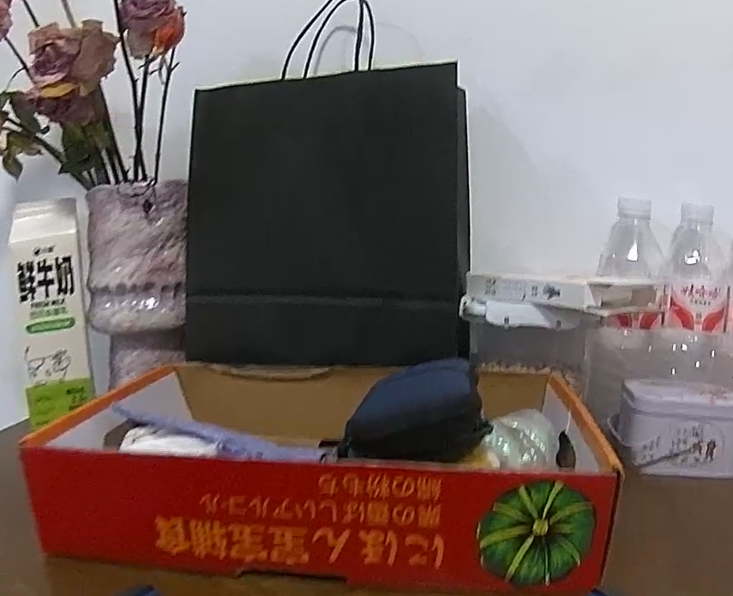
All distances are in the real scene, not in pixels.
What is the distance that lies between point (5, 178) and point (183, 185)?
1.183 ft

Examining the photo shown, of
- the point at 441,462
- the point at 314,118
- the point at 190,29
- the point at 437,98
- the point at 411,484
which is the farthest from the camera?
the point at 190,29

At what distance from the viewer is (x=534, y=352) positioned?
51.4 cm

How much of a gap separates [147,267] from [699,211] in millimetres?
516

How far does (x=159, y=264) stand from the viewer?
586 millimetres

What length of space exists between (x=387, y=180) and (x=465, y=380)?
0.233 meters

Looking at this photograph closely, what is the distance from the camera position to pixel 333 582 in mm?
304

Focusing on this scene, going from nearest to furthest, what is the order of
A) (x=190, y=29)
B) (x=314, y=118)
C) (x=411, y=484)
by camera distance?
(x=411, y=484) → (x=314, y=118) → (x=190, y=29)

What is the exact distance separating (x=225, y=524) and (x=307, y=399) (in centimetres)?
22.4

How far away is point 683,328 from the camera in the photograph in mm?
525

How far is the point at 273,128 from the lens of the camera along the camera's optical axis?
551mm

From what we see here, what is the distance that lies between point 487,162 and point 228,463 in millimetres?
424

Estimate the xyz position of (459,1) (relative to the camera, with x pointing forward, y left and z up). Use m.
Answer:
(0.603, -0.091, 0.310)

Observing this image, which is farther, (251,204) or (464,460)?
(251,204)

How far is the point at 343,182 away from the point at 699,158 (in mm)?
343

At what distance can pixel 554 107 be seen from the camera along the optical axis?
590mm

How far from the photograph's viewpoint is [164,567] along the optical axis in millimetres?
314

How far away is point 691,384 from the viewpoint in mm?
504

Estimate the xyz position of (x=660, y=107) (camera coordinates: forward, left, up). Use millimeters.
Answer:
(563, -281, 200)

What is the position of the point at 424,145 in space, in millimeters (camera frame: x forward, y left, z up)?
(508, -46, 125)

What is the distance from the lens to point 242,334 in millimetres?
568

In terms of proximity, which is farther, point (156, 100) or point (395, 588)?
point (156, 100)

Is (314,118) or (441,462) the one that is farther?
(314,118)
